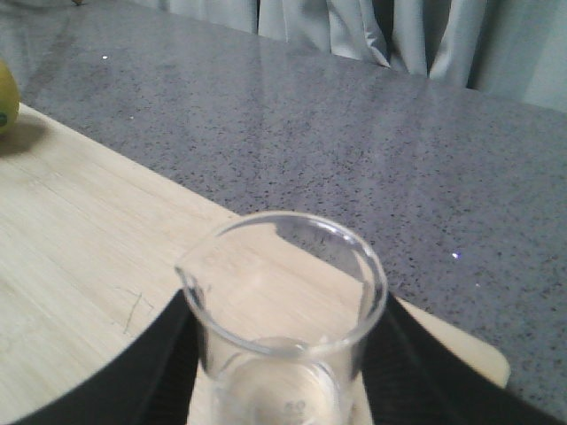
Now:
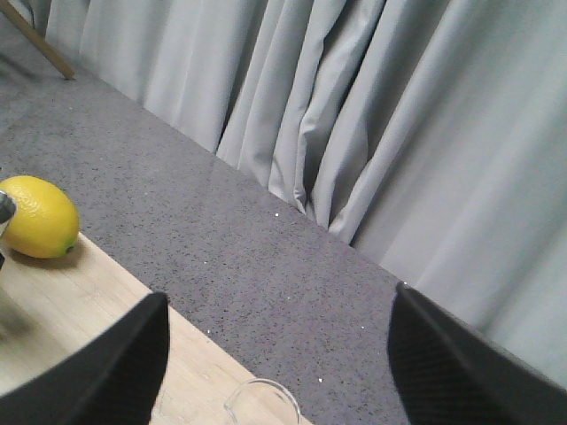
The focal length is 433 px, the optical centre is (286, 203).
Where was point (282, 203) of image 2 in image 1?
[353, 61]
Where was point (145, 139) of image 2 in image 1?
[165, 34]
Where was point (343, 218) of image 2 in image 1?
[447, 48]
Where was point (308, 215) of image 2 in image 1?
[395, 67]
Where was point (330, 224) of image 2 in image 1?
[429, 68]
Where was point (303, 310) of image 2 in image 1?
[404, 167]
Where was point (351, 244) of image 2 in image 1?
[469, 86]
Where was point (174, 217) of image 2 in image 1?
[197, 94]
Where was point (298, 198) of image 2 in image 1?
[373, 45]
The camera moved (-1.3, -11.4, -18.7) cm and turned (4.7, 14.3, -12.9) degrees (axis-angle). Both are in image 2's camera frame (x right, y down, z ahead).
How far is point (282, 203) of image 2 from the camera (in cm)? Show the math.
In image 1: (353, 61)
Lens distortion: small
With the camera's turn undone = (353, 61) rotated by (-4.7, -14.3, 12.9) degrees = (270, 107)
Disparity in y = 107 - 203 = -96 px
Pixels from centre = 107 - 203 = -96 px
Depth = (focal length × move down - pixels from centre × move ahead) / disparity = (433 × (-11.4) - (-96) × (-18.7)) / (-96) = (-4936.2 - 1795.2) / (-96) = -6731.4 / (-96) = 70.1 cm
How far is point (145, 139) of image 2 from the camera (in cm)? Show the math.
In image 1: (165, 34)
Lens distortion: small
With the camera's turn undone = (165, 34) rotated by (-4.7, -14.3, 12.9) degrees = (86, 23)
Disparity in y = 23 - 139 = -116 px
Pixels from centre = 23 - 203 = -180 px
Depth = (focal length × move down - pixels from centre × move ahead) / disparity = (433 × (-11.4) - (-180) × (-18.7)) / (-116) = (-4936.2 - 3366) / (-116) = -8302.2 / (-116) = 71.6 cm
